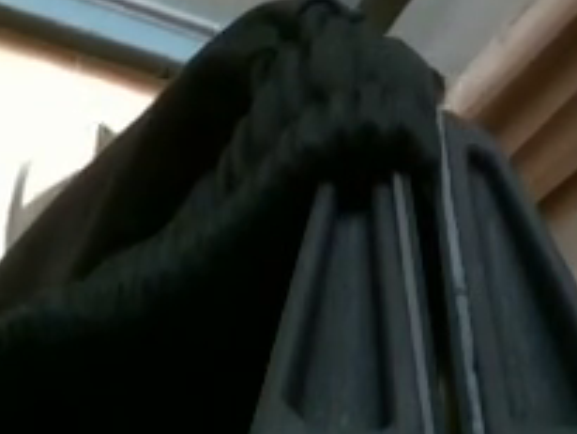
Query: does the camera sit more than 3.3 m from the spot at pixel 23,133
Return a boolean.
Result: false
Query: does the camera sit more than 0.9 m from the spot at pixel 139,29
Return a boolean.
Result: true
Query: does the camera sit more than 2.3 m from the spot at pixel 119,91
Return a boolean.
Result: false
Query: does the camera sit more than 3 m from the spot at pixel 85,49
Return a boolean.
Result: false
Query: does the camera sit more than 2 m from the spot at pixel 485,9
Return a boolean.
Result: false
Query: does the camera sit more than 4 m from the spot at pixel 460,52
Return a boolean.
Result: false
